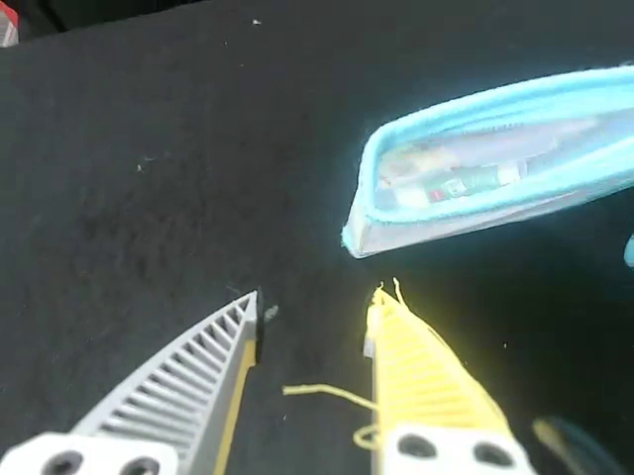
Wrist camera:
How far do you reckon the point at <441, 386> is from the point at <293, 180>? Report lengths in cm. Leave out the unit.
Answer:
32.2
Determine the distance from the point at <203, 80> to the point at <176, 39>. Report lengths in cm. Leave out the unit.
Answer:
10.1
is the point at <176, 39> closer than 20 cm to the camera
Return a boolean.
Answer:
false
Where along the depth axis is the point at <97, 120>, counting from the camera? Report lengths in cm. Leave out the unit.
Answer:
51.1
